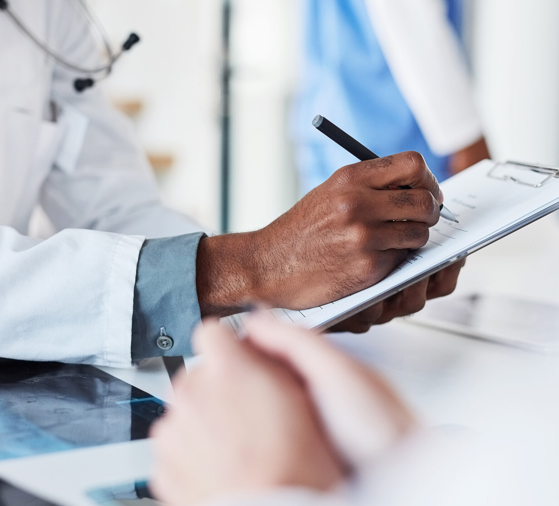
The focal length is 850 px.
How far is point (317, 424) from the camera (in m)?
0.399
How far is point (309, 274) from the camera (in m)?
0.619
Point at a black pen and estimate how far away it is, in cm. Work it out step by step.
Position in the image: (359, 150)
Endpoints: (314, 118), (457, 222)
Apparent size = √((457 - 314)² + (222 - 118)²) = 177 px
Physical size ≈ 13.2 cm
Depth = focal length × physical size / apparent size = 850 × 13.2 / 177 = 63.4 cm
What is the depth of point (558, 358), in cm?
64.3
